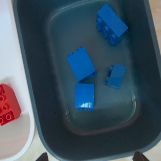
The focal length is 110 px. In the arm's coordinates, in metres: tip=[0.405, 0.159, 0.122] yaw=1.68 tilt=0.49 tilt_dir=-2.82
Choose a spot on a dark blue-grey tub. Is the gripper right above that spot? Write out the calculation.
Dark blue-grey tub: pixel (154, 86)
Going straight down, the gripper lands at: (96, 126)
Gap right in the image ≈ 0.078 m
Gap up in the image ≈ 0.061 m
Image right, in the arm's axes = (cos(yaw), sin(yaw)) = (cos(1.68), sin(1.68)) = (-0.109, 0.994)
Image up, in the arm's axes = (-sin(yaw), cos(yaw)) = (-0.994, -0.109)
Move = gap right × image right + gap up × image up = 0.078 × (-0.109, 0.994) + 0.061 × (-0.994, -0.109) = (-0.069, 0.071) m
New position = tip + move = (0.405, 0.159) + (-0.069, 0.071) = (0.336, 0.230) m
Distance to move = √((-0.069)² + 0.071²) = 0.099 m
Lined up (within 0.02 m)? 0.099 ≥ 0.02, so no
